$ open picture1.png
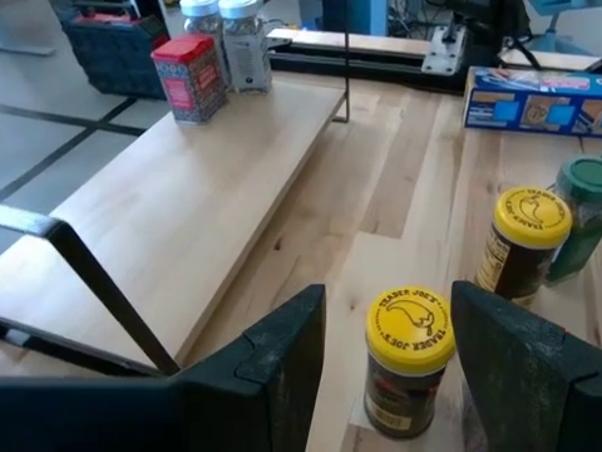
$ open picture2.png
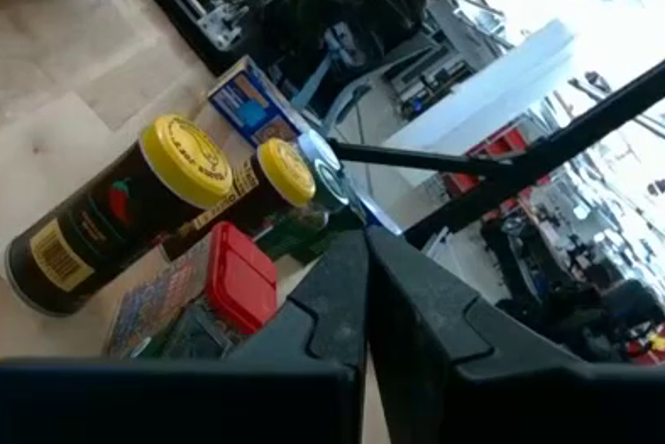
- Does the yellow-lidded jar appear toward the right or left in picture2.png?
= left
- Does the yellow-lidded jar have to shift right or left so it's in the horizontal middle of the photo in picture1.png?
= left
